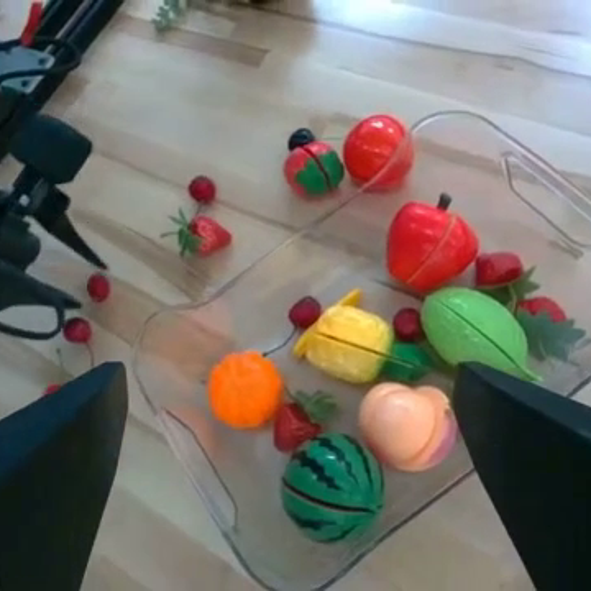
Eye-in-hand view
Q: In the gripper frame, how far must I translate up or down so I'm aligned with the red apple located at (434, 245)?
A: 0.036 m down
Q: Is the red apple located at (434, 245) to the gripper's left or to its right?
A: right
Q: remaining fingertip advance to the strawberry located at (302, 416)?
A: approx. 0.205 m
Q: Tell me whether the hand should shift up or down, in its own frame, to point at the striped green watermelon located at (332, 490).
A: down
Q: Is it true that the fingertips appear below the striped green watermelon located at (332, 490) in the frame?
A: no
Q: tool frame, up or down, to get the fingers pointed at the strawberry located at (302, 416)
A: down
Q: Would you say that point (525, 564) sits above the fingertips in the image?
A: no
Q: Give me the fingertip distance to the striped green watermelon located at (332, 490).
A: approx. 0.210 m
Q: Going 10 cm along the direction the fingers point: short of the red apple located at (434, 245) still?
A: yes
